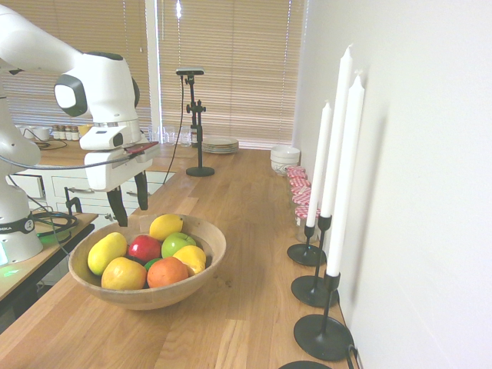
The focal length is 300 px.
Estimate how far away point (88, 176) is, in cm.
56.7
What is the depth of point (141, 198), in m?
0.725
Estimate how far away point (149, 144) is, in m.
0.727
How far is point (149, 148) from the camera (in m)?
0.727
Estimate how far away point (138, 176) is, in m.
0.706
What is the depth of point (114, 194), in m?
0.615
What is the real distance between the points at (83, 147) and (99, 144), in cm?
3.6
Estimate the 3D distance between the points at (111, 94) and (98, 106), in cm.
3.7
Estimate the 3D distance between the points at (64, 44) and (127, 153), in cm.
33.3
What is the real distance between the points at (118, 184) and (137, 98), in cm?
22.3
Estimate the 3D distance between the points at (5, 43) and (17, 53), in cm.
2.6
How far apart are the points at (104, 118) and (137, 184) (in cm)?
18.2
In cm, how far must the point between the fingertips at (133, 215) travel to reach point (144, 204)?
4.3
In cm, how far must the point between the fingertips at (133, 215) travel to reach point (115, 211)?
6.3
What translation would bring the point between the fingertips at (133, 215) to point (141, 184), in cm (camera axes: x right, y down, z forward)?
1.2, -7.1, 1.6
